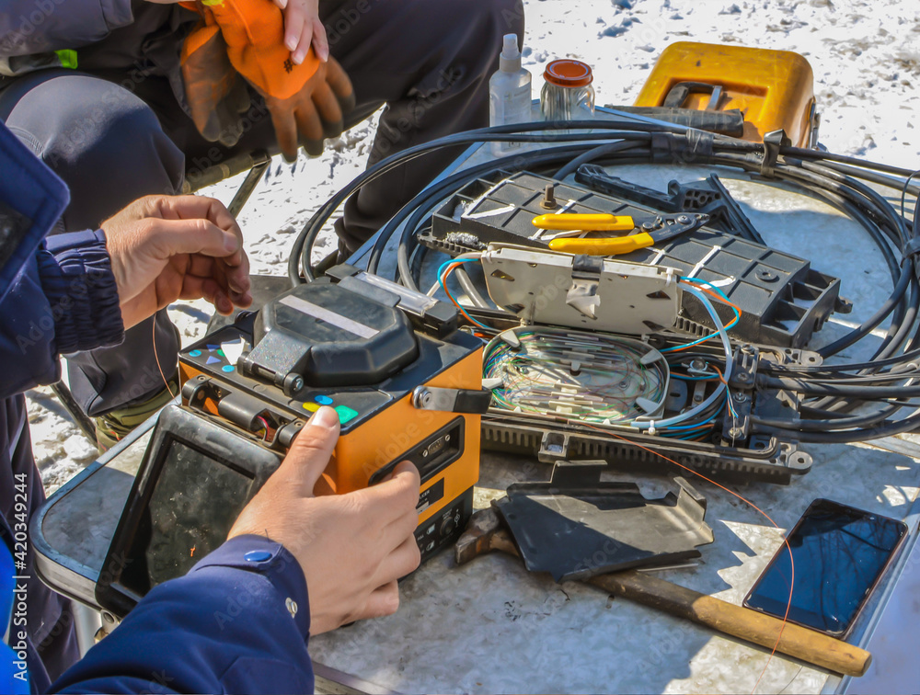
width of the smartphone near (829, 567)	7.7 cm
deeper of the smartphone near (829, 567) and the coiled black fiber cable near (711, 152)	the coiled black fiber cable
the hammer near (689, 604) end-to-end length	29.8 cm
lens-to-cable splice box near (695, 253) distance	115.7 cm
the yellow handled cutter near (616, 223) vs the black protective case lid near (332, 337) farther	the yellow handled cutter
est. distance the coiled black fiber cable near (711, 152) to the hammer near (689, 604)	59.9 cm
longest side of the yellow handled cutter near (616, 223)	15.7 cm
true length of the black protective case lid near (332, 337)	11.2 cm
